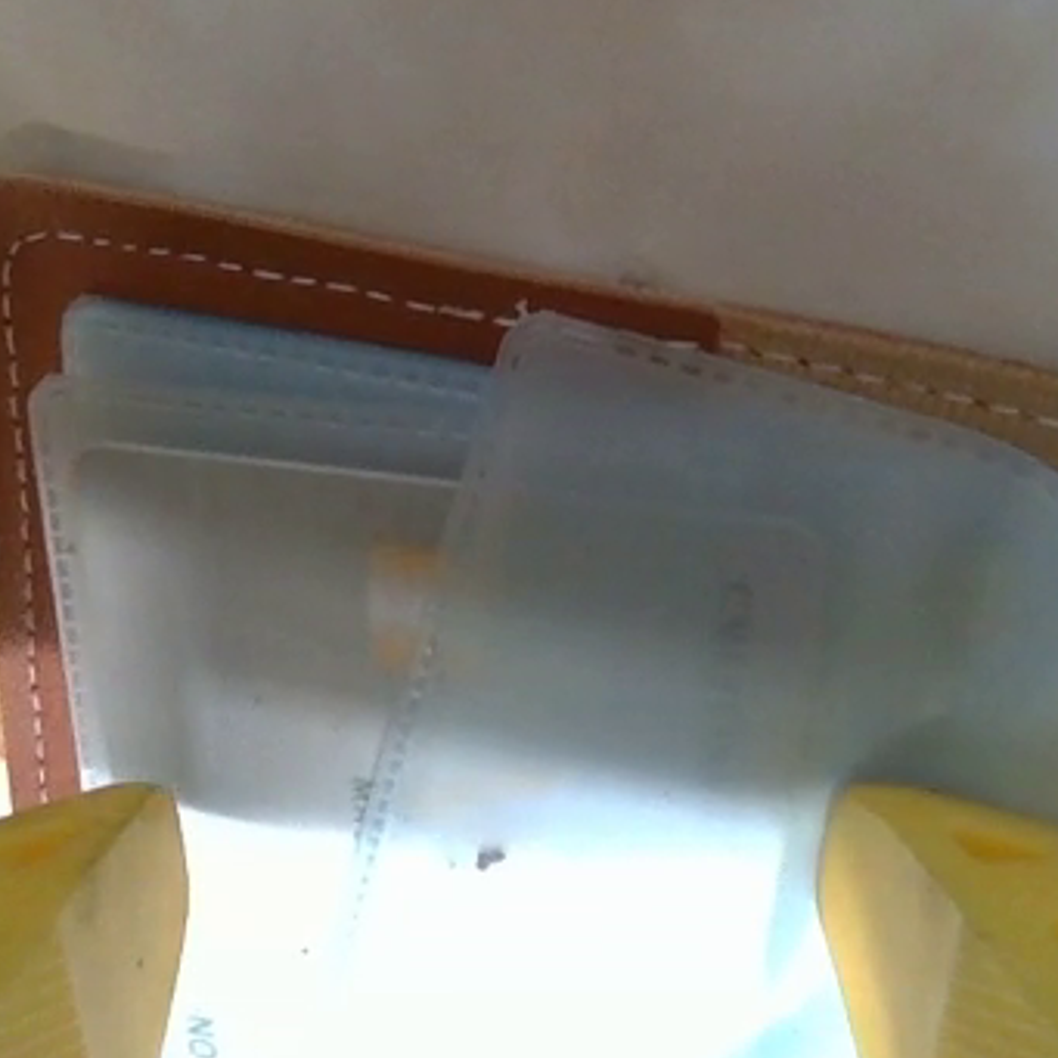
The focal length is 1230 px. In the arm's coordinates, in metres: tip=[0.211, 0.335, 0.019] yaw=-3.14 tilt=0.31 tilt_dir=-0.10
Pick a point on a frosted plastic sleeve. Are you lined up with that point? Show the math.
Frosted plastic sleeve: at (752, 587)
Going straight down, the gripper lands at: (511, 840)
Error right in the picture ≈ 0.015 m
Error up in the picture ≈ 0.025 m
Picture right, in the arm's axes = (cos(yaw), sin(yaw)) = (cos(-3.14), sin(-3.14)) = (-1.000, -0.002)
Picture up, in the arm's axes = (-sin(yaw), cos(yaw)) = (0.002, -1.000)
Move = error right × picture right + error up × picture up = 0.015 × (-1.000, -0.002) + 0.025 × (0.002, -1.000) = (-0.015, -0.025) m
Goal = tip + move = (0.211, 0.335) + (-0.015, -0.025) = (0.196, 0.310) m
Distance to move = √((-0.015)² + (-0.025)²) = 0.029 m
Lined up (within 0.02 m)? 0.029 ≥ 0.02, so no
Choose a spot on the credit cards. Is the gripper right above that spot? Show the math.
Credit cards: at (259, 615)
Going straight down, the gripper lands at: (511, 840)
Error right in the picture ≈ -0.021 m
Error up in the picture ≈ 0.016 m
Picture right, in the arm's axes = (cos(yaw), sin(yaw)) = (cos(-3.14), sin(-3.14)) = (-1.000, -0.002)
Picture up, in the arm's axes = (-sin(yaw), cos(yaw)) = (0.002, -1.000)
Move = error right × picture right + error up × picture up = -0.021 × (-1.000, -0.002) + 0.016 × (0.002, -1.000) = (0.021, -0.016) m
Goal = tip + move = (0.211, 0.335) + (0.021, -0.016) = (0.232, 0.319) m
Distance to move = √(0.021² + (-0.016)²) = 0.026 m
Lined up (within 0.02 m)? 0.026 ≥ 0.02, so no
